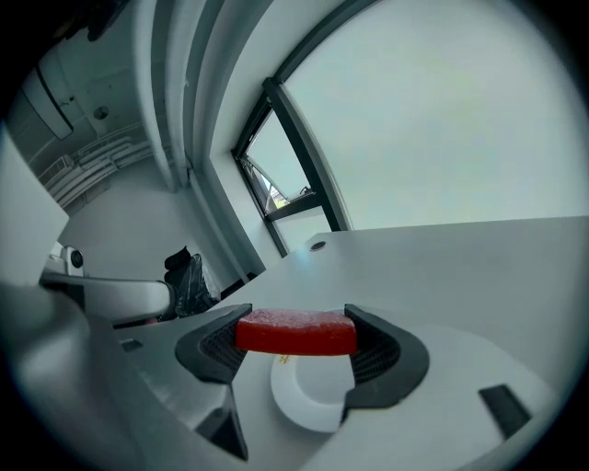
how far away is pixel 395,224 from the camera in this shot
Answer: 0.64 metres.
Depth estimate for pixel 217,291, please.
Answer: 1.21 metres.
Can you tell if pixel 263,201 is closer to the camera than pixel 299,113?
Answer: No.
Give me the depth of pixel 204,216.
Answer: 2.01 metres.
